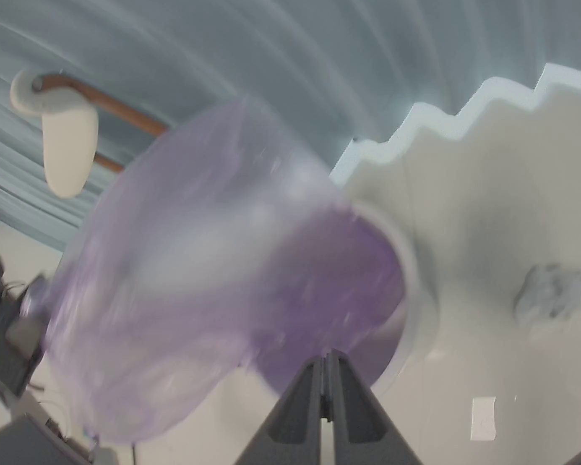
How far into the scene is point [487, 100], counting from the camera?
(1) 13.7 in
(2) 31.8 in
(3) 20.8 in
(4) 48.5 in
1
please estimate depth for point [494, 338]
(1) 5.4 in
(2) 8.5 in
2
which one is more distant point [149, 100] or point [472, 308]
(1) point [149, 100]
(2) point [472, 308]
1
distance from camera to point [459, 348]?
(1) 9.9 in
(2) 5.7 in
1
Quick check: how far is point [486, 247] from point [459, 348]?
(1) 42.9 in
(2) 7.0 in
(3) 23.5 in
(4) 12.8 in
2
Estimate the distance from the camera to point [486, 247].
(1) 6.1 in
(2) 10.9 in
2
How far are point [472, 308] and point [149, 100] from each other?
(1) 32.9 in
(2) 18.9 in
1
